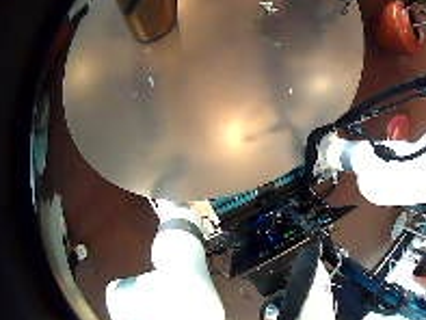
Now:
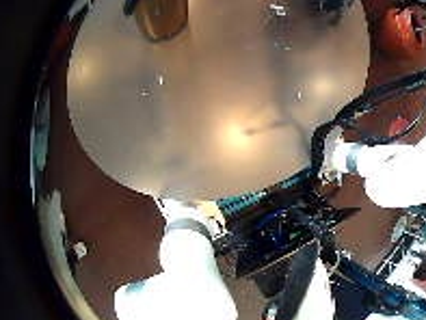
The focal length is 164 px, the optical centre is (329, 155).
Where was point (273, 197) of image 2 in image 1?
[266, 196]
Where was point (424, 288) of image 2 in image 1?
[424, 286]
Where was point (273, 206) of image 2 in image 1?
[266, 205]
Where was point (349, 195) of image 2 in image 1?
[345, 193]
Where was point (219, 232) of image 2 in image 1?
[213, 232]
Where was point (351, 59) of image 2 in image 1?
[345, 54]
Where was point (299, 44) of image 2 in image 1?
[290, 40]
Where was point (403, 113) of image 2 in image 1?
[401, 110]
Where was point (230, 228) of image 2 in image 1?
[224, 227]
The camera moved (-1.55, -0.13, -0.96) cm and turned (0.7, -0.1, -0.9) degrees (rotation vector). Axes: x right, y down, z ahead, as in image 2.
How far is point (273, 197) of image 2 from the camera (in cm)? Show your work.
Match in image 1: (266, 196)
Lens distortion: small
Corrected for the turn = (266, 196) rotated by (-0.7, 0.1, 0.9) degrees = (265, 197)
Disparity in x = 265 - 273 = -8 px, too small to triangulate
Estimated depth ≈ 44.6 cm
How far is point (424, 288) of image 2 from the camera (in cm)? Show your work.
Match in image 1: (424, 286)
Lens distortion: too large to triangulate
Estimated depth ≈ 174.8 cm
